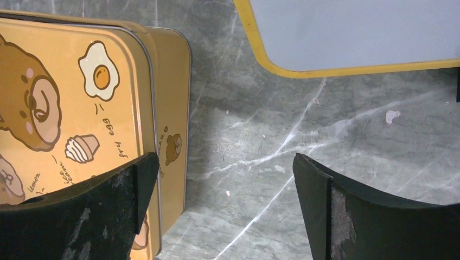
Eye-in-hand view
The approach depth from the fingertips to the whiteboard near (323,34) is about 2.1 centimeters.
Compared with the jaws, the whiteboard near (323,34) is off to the right.
